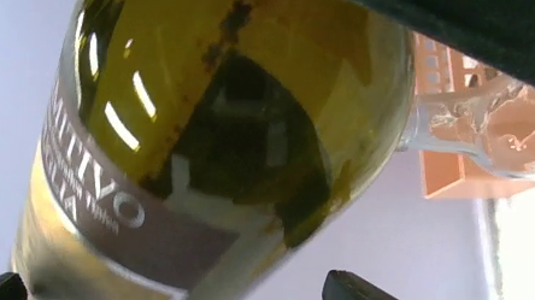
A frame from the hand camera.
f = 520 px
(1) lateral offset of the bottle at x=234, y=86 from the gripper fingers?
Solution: right 0.013 metres
